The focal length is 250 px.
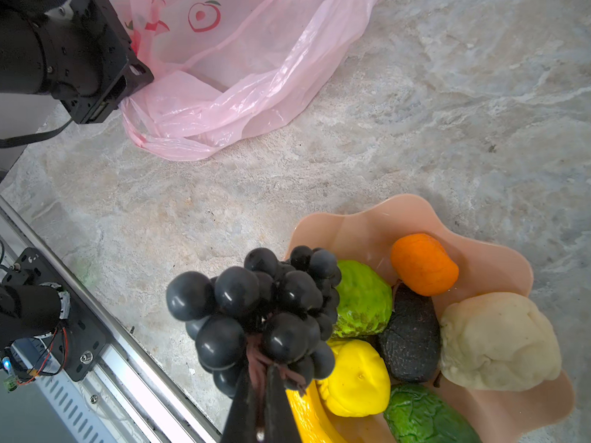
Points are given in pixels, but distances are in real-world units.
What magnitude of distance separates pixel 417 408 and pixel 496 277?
12.7 centimetres

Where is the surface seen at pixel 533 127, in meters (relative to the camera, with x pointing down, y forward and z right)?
(-0.097, 0.328, 0.262)

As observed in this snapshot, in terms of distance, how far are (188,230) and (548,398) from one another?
0.382m

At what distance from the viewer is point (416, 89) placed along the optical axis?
13.79 inches

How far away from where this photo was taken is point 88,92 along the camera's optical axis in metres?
0.229

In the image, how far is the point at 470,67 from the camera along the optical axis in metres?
0.351

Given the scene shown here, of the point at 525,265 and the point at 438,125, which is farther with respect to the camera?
the point at 438,125

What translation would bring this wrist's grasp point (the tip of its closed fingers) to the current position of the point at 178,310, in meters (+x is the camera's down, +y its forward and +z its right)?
(-0.021, 0.006, -0.035)

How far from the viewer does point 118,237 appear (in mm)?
336

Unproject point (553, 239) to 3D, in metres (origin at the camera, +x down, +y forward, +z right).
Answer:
(0.018, 0.299, 0.265)

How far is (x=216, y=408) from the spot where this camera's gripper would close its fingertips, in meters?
0.257

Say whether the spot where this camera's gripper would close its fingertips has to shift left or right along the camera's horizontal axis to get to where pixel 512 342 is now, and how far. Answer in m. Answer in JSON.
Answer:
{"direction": "right", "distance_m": 0.161}

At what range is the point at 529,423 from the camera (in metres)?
0.215

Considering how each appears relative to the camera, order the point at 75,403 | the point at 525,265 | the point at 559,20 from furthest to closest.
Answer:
1. the point at 559,20
2. the point at 75,403
3. the point at 525,265

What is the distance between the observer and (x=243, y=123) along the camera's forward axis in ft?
0.974

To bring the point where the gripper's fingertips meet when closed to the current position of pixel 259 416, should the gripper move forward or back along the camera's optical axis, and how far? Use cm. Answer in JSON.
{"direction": "back", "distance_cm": 2.1}

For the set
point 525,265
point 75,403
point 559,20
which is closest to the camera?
point 525,265

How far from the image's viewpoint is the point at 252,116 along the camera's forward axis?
0.290 m

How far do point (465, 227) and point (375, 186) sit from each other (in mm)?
104

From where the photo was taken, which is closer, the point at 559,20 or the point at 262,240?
the point at 262,240

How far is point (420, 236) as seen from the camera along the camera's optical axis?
0.243 metres

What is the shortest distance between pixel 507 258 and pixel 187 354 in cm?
34.5

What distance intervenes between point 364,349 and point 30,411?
0.451 metres

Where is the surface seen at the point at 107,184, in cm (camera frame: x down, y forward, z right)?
(-5.5, 35.9, -29.8)

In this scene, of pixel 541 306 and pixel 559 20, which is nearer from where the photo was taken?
pixel 541 306

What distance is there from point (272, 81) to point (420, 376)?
0.301 metres

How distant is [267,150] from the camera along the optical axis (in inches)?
13.73
